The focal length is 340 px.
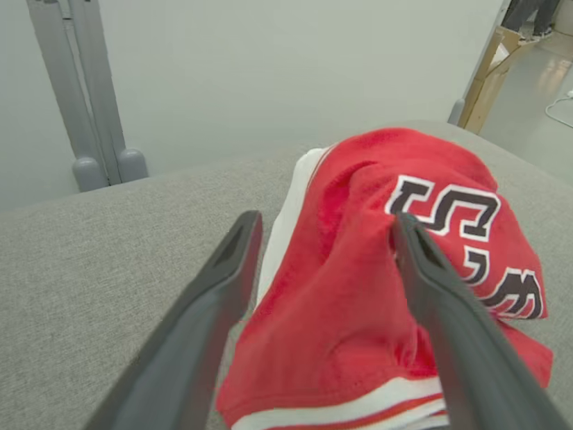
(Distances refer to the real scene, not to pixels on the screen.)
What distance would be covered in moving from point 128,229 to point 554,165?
62.81 inches

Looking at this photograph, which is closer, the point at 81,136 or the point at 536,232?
the point at 536,232

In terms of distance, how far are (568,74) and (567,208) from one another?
9.487 ft

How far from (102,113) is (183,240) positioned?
0.376 meters

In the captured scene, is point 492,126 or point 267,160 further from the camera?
point 492,126

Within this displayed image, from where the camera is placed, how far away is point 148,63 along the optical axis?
52.4cm

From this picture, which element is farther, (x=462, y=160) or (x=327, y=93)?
(x=327, y=93)

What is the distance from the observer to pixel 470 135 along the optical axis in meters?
0.528

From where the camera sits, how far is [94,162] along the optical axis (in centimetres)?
57.1

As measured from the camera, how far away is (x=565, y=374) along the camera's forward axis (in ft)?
0.714

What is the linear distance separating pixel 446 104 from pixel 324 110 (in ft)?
1.577

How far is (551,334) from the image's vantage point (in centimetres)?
23.9

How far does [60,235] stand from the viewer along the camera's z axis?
273 millimetres

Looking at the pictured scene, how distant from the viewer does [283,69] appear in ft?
2.109

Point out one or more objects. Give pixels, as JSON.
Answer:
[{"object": "red garment", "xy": [345, 299]}]

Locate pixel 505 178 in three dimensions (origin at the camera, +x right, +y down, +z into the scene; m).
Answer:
(0.285, -0.047, 0.414)

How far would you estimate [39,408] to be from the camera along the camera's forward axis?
0.177 m

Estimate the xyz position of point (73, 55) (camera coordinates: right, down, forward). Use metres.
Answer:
(-0.288, -0.217, 0.472)
